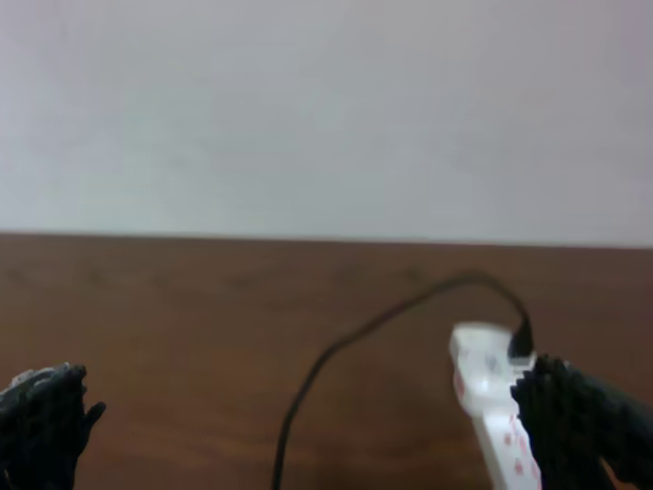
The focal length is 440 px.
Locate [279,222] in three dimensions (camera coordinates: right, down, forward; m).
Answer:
(-0.069, -0.033, 0.639)

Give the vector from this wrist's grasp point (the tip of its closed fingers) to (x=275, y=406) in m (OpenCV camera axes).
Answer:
(-0.039, 0.110, 0.299)

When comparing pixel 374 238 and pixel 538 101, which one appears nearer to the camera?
pixel 538 101

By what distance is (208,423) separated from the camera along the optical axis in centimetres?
37.7

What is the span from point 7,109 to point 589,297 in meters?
0.769

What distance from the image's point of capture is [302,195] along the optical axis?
2.023ft

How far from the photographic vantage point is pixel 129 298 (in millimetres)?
525

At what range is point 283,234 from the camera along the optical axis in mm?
648

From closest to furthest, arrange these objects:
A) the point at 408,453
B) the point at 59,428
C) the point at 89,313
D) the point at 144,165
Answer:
the point at 59,428 → the point at 408,453 → the point at 89,313 → the point at 144,165

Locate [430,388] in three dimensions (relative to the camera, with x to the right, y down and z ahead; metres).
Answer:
(0.095, 0.132, 0.413)

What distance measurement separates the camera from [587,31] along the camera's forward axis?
0.514 meters

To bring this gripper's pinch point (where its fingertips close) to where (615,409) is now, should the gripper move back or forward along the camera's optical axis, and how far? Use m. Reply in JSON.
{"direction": "back", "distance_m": 0.022}

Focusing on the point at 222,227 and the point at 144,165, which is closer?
the point at 144,165

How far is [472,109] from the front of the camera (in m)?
0.558

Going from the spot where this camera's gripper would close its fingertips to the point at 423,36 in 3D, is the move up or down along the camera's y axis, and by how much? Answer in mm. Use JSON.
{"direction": "up", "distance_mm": 276}

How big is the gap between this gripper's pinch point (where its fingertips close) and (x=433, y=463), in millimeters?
302

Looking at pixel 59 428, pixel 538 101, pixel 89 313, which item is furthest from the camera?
pixel 538 101

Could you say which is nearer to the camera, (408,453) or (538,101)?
(408,453)

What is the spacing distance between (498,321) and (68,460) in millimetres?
474

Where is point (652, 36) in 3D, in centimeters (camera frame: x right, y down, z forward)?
(36.2, -23.3, 51.5)

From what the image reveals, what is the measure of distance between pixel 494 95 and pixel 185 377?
47.8cm

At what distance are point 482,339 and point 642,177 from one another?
36.1cm

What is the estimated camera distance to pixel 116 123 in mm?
564

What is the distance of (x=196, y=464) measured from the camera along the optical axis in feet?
1.126

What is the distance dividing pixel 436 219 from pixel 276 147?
24.4 centimetres

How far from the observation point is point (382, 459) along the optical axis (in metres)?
0.352

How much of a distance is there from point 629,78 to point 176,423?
0.619m
